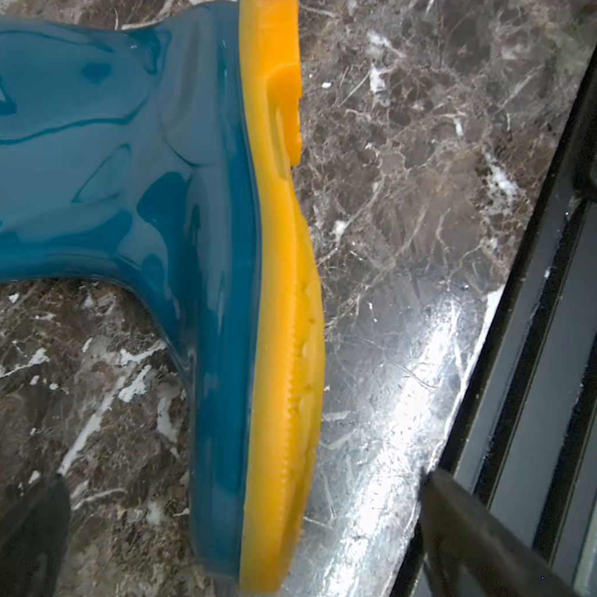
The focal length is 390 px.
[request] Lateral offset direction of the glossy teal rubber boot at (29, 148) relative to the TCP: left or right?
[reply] To grasp the glossy teal rubber boot at (29, 148), the jaws have to slide left.
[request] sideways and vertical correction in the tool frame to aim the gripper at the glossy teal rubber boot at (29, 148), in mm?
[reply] The alignment correction needed for the glossy teal rubber boot at (29, 148) in the end effector's frame is 109 mm to the left and 52 mm up.
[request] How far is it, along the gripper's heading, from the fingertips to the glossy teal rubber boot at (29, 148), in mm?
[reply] The remaining forward travel before the fingers are even with the glossy teal rubber boot at (29, 148) is 144 mm.
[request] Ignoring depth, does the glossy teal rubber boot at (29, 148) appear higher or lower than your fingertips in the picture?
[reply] In the picture, the glossy teal rubber boot at (29, 148) appears higher than the fingertips.
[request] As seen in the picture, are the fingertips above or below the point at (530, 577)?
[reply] The fingertips appear above the point at (530, 577) in the picture.
